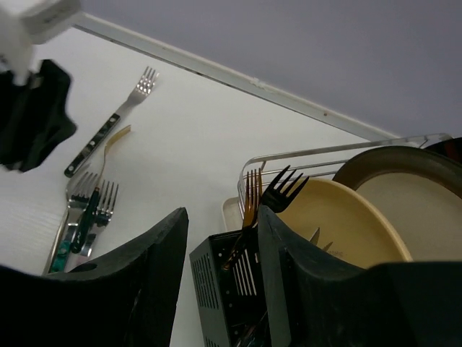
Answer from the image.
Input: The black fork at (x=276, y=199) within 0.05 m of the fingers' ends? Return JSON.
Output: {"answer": false}
